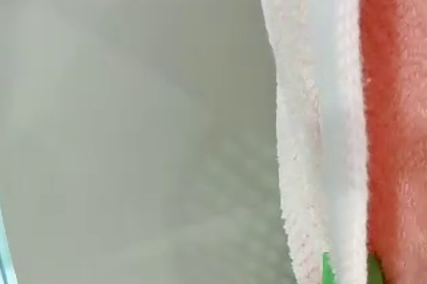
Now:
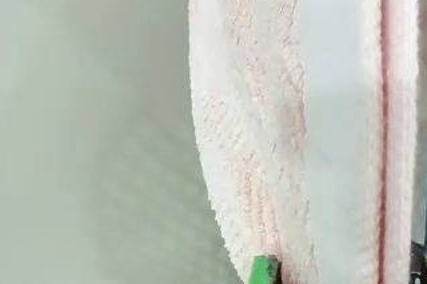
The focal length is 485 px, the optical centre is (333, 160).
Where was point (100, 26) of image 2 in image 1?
[179, 39]
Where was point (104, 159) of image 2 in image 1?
[183, 177]
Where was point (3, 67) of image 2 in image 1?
[75, 81]
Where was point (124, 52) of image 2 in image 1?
[205, 66]
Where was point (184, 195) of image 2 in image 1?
[267, 214]
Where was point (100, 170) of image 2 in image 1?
[179, 188]
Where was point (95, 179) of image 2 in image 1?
[173, 197]
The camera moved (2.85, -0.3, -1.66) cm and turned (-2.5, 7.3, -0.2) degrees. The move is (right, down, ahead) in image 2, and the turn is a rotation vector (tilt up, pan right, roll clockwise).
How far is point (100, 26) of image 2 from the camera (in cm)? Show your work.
Match in image 1: (179, 39)
Lens distortion: too large to triangulate
Depth ≈ 43.9 cm
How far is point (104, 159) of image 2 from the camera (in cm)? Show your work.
Match in image 1: (183, 177)
Lens distortion: too large to triangulate
Depth ≈ 47.2 cm
